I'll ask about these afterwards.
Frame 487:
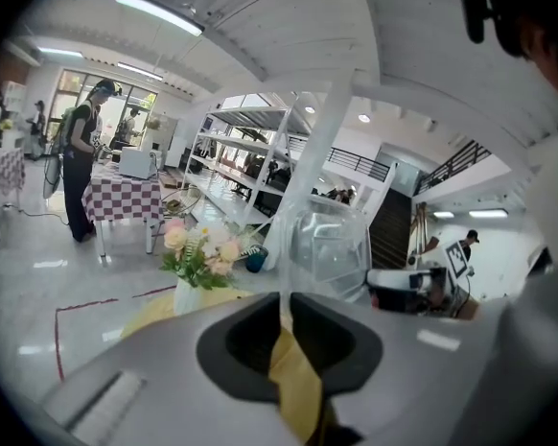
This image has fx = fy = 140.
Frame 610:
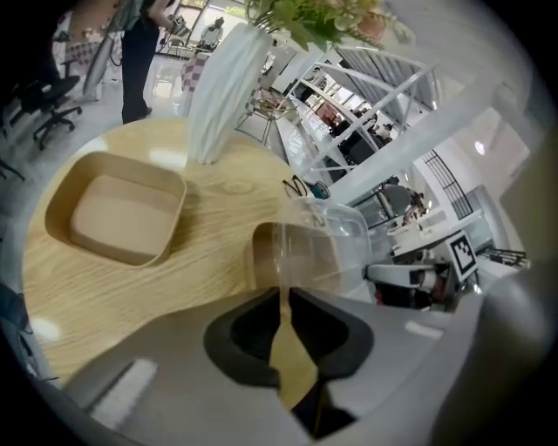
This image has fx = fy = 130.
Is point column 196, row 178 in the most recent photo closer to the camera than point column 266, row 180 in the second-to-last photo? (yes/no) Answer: Yes
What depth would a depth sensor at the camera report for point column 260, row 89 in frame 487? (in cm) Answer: 209.1 centimetres
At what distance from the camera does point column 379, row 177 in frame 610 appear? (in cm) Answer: 116.4 centimetres
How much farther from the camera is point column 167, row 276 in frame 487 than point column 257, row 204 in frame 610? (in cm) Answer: 90.4 centimetres
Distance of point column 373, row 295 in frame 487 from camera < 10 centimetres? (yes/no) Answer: No
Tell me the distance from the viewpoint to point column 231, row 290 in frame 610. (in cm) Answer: 14.8 centimetres
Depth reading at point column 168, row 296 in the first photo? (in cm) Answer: 38.7 centimetres
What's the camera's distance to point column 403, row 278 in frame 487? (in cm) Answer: 15.4 centimetres
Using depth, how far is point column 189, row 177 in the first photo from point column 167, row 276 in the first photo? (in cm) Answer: 187.7 centimetres
